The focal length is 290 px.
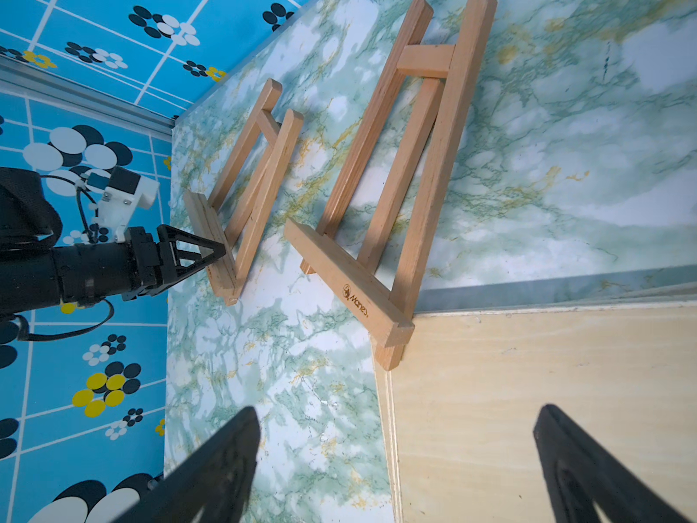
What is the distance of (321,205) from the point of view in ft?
1.17

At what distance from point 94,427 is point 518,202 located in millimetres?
821

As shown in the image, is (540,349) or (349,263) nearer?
(540,349)

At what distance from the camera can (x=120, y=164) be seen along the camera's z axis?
2.312 feet

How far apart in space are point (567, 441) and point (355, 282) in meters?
0.17

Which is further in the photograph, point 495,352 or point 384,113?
point 384,113

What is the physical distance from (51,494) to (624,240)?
35.58 inches

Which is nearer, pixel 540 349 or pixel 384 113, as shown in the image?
pixel 540 349

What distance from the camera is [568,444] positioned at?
0.07 metres

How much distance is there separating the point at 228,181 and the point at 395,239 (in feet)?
1.09

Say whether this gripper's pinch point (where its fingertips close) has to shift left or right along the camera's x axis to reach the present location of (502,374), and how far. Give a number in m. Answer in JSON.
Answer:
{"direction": "right", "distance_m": 0.100}

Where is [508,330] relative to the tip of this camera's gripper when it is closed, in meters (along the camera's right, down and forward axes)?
(0.104, -0.002, 0.107)

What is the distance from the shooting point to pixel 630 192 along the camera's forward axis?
0.530 feet

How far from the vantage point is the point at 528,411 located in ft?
0.63

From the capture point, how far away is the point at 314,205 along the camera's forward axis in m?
0.36

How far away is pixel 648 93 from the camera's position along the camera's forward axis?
6.19 inches

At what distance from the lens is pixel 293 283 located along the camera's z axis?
14.95 inches

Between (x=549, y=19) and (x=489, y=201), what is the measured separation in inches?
5.25

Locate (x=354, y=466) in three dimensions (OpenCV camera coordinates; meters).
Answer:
(0.008, 0.192, 0.299)

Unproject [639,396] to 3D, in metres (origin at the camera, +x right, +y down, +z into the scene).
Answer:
(0.173, 0.076, 0.152)

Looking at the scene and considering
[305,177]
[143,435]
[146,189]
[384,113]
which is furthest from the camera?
[143,435]

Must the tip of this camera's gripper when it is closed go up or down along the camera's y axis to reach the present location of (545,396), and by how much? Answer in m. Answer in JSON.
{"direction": "down", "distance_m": 0.038}

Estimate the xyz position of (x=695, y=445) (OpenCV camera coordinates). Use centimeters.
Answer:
(19.0, 9.5, 13.5)

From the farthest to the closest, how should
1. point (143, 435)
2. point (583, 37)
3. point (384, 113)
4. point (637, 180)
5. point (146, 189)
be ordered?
point (143, 435)
point (146, 189)
point (384, 113)
point (583, 37)
point (637, 180)

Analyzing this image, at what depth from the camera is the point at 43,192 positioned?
0.63 metres

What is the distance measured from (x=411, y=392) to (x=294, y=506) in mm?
221

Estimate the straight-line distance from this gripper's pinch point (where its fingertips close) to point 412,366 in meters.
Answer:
0.17
